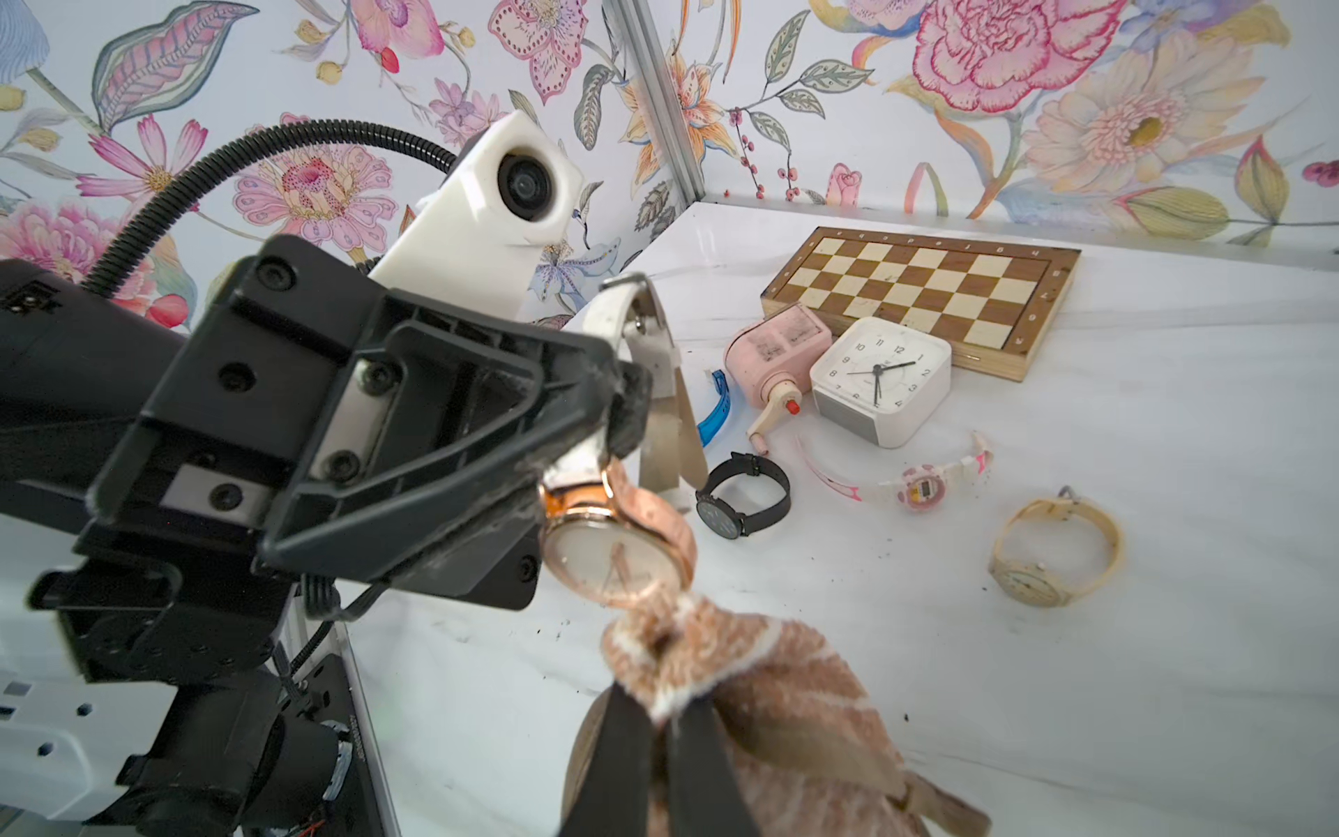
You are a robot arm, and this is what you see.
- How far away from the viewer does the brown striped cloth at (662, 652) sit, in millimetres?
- Estimated at 79 mm.
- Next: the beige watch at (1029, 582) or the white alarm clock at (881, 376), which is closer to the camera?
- The beige watch, it seems.
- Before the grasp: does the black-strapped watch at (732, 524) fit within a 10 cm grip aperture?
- Yes
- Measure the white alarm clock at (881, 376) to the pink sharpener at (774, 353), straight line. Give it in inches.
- That's roughly 3 in.
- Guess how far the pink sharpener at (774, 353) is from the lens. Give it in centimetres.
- Its depth is about 42 cm.
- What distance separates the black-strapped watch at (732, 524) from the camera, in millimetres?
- I'd say 362 mm.
